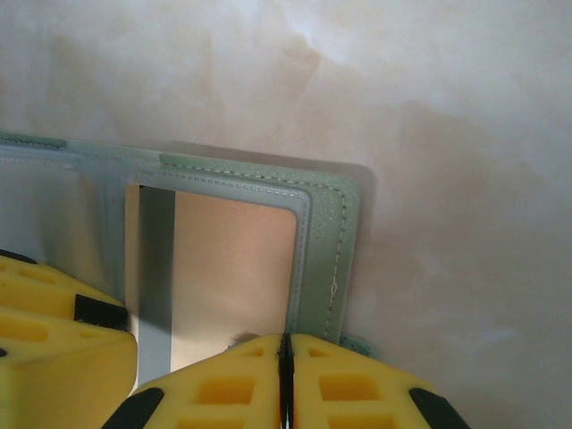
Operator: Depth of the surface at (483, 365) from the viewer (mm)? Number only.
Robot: 82
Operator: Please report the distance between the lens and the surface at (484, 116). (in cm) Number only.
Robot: 7.4
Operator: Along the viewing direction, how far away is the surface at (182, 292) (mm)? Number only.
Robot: 106
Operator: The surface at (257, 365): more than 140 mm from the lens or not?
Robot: no
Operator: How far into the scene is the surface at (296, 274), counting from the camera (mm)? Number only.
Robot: 92
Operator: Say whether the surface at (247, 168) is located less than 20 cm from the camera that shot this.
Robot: yes
